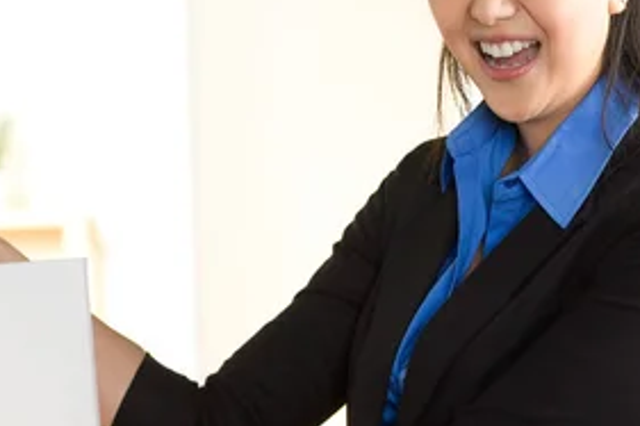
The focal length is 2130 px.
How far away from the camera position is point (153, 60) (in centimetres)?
517

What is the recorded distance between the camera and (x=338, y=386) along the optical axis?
1973 mm

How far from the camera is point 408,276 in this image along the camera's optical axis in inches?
71.7

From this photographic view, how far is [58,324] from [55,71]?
136 inches

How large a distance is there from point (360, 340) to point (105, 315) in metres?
3.30

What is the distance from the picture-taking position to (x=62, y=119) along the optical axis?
522 cm

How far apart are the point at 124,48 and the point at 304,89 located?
0.52 metres

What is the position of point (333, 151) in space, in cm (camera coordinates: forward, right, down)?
(553, 4, -16)

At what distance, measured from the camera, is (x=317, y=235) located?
5502mm

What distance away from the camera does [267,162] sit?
5369 millimetres

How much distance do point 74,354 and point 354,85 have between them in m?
3.80

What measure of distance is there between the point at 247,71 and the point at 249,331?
2.13 ft

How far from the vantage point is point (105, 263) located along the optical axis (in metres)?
5.19

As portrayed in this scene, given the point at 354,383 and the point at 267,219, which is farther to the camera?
the point at 267,219

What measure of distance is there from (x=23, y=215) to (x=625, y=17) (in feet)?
10.6

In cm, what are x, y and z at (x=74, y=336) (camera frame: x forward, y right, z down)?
(182, -21, 10)

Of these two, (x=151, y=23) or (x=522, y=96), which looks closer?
(x=522, y=96)

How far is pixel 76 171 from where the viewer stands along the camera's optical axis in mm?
5221

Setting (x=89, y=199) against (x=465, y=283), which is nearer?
(x=465, y=283)

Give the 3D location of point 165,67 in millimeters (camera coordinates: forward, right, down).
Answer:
(5156, -373, -351)

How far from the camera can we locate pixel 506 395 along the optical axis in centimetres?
168
